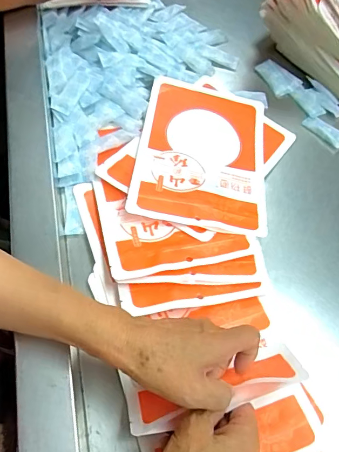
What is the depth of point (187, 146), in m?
0.511
